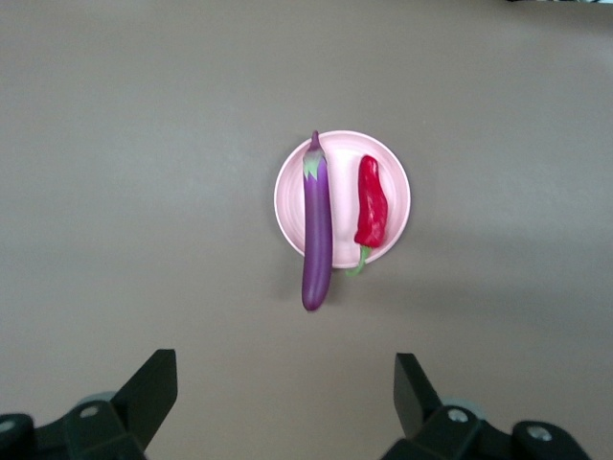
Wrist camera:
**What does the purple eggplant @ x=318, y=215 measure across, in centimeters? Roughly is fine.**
4 cm

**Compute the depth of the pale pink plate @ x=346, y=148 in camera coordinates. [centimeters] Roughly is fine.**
55 cm

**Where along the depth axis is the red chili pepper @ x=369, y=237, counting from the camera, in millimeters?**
526 mm

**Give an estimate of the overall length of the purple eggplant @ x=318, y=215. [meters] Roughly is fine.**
0.24 m

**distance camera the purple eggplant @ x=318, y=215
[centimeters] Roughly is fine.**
51 cm

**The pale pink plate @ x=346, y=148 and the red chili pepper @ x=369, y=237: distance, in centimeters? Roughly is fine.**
14 cm

